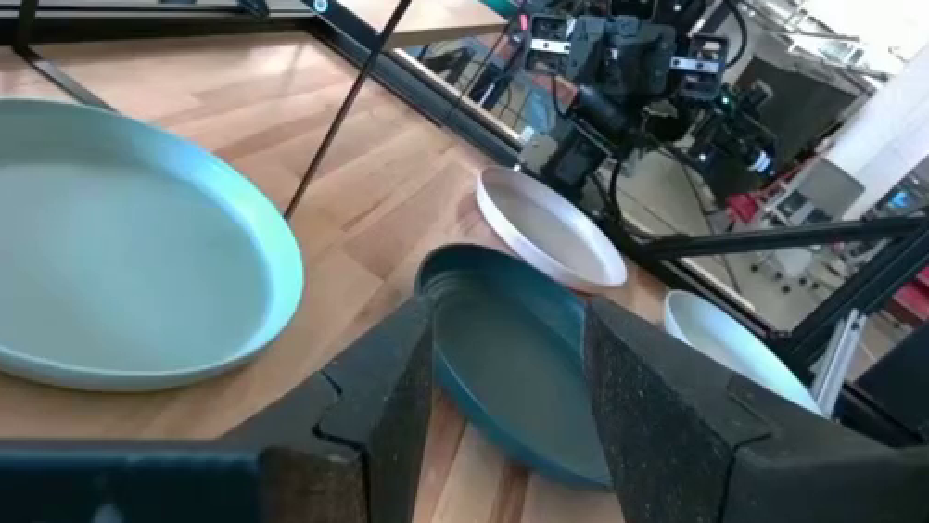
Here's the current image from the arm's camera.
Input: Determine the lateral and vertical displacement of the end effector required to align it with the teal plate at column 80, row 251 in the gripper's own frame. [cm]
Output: Go 19.2 centimetres left and 5.5 centimetres down.
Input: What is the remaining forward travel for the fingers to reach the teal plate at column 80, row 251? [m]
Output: 0.164 metres forward.
